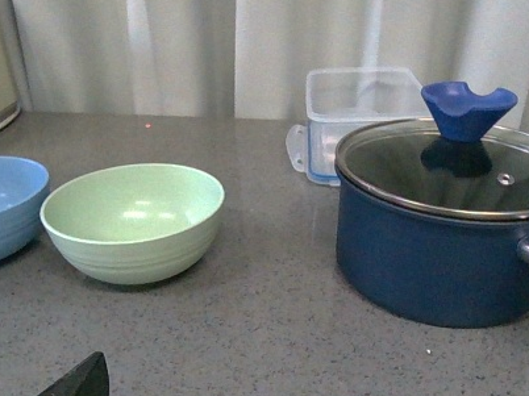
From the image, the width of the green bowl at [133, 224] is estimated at 5 inches.
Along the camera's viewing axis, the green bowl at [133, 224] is 17 inches out.
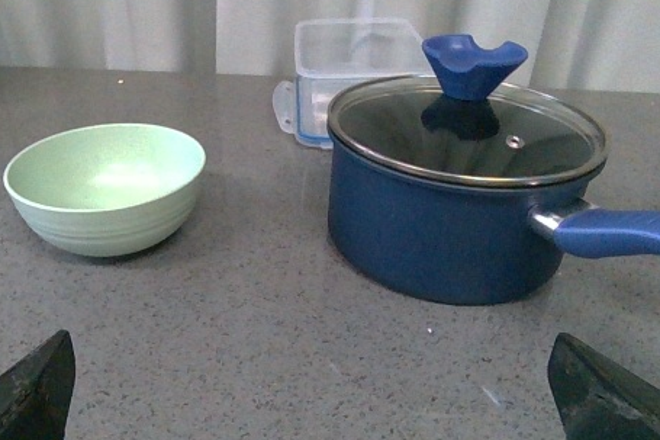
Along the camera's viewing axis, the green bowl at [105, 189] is 17 inches out.
